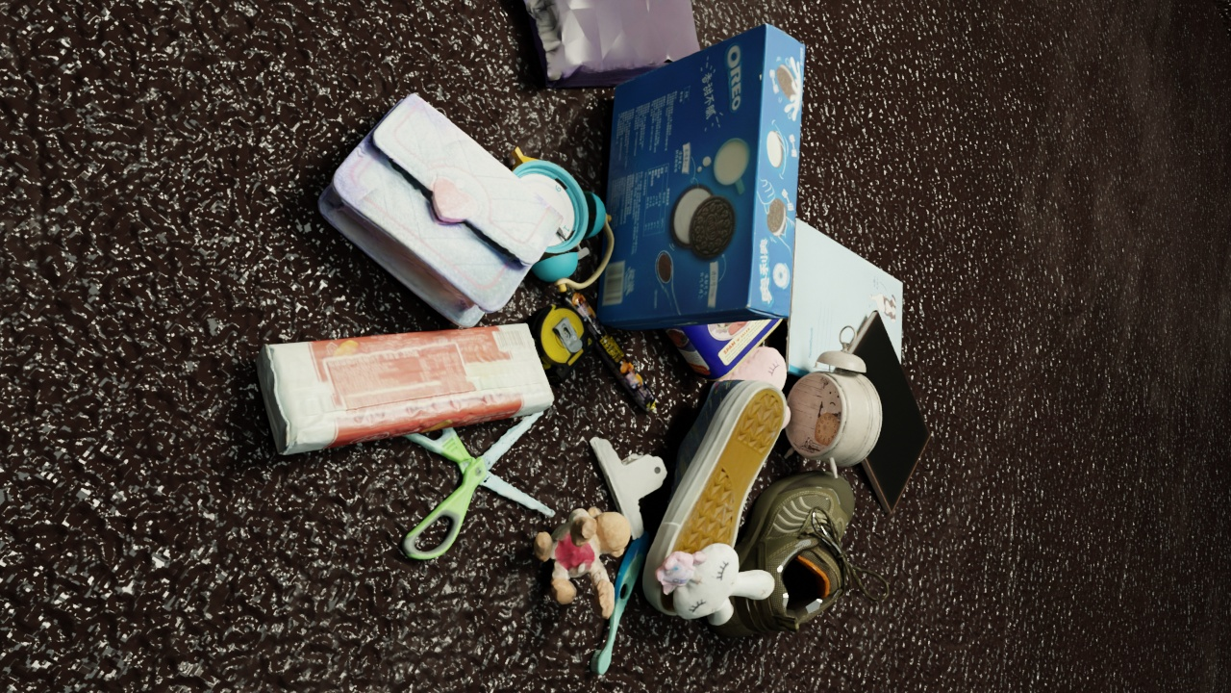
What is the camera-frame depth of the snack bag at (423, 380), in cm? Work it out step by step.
Edges: (264, 404), (539, 358)
True span parallel to the image plane ≈ 21.3 cm
Span in the image = √((539 − 264)² + (404 − 358)²) = 279 px
Focal length ≈ 880 px
Distance from the camera = focal length × true span ÷ span in the image = 880 × 21.3 ÷ 279 = 67.2 cm
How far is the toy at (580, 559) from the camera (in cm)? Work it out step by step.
Edges: (604, 511), (604, 618)
True span parallel to the image plane ≈ 9.1 cm
Span in the image = 618 − 511 = 107 px
Distance from the camera = focal length × true span ÷ span in the image = 880 × 9.1 ÷ 107 = 74.8 cm
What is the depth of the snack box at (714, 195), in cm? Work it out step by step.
Edges: (710, 46), (692, 325)
True span parallel to the image plane ≈ 24.7 cm
Span in the image = √((710 − 692)² + (325 − 46)²) = 280 px
Distance from the camera = focal length × true span ÷ span in the image = 880 × 24.7 ÷ 280 = 77.6 cm
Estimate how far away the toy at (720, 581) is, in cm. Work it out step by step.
Edges: (683, 618), (764, 570)
True span parallel to the image plane ≈ 8.4 cm
Span in the image = √((764 − 683)² + (618 − 570)²) = 94 px
Distance from the camera = focal length × true span ÷ span in the image = 880 × 8.4 ÷ 94 = 78.6 cm
